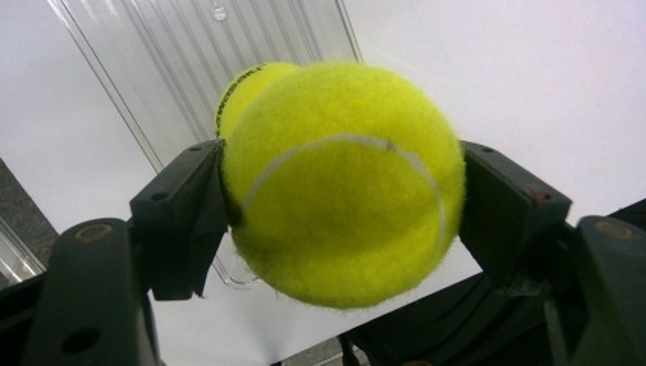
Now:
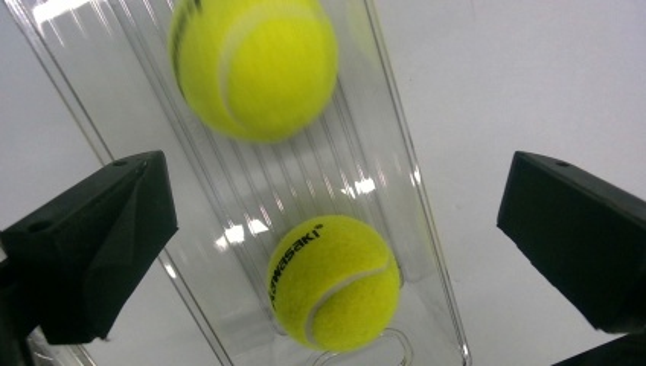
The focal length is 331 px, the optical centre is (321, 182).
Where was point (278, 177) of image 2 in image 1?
[231, 57]
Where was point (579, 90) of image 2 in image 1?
out of view
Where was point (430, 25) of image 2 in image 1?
out of view
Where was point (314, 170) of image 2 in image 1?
[266, 49]
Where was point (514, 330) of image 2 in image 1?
hidden
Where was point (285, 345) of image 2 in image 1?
hidden
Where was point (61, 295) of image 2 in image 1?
on the gripper
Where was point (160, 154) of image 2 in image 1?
on the gripper
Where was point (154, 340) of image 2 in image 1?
hidden
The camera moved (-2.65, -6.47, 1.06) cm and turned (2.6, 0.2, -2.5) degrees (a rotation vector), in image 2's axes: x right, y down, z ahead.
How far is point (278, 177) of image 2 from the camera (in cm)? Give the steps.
Match in image 1: (231, 57)
Lens distortion: small
Without the rotation = (231, 57) rotated by (-2.6, -0.2, 2.5) degrees = (236, 70)
Disparity in y = 70 − 177 = -107 px
Pixels from centre = 70 − 182 = -112 px
Depth = (focal length × move down − pixels from centre × move ahead) / disparity = (331 × (-6.47) − (-112) × 1.06) / (-107) = (-2141.57 − (-118.72)) / (-107) = -2022.85 / (-107) = 18.9 cm
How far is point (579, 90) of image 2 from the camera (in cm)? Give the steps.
Match in image 1: out of view, so can't triangulate
Depth by eye ≈ 20.5 cm
